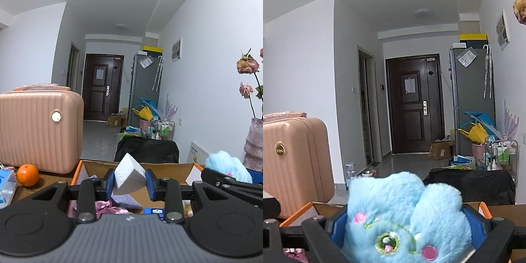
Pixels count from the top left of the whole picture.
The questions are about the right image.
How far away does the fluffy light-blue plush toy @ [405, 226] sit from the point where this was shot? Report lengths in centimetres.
10.4 cm, roughly.

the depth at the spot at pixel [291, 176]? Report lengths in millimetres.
I'd estimate 420 mm.

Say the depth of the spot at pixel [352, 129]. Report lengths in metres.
It's about 3.158 m away.

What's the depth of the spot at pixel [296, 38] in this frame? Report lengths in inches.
Estimated at 107.8 in.

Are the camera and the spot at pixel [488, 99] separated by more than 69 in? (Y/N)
Y.

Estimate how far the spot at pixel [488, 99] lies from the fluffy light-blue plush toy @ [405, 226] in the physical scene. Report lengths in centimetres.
It comes to 288.2 cm.

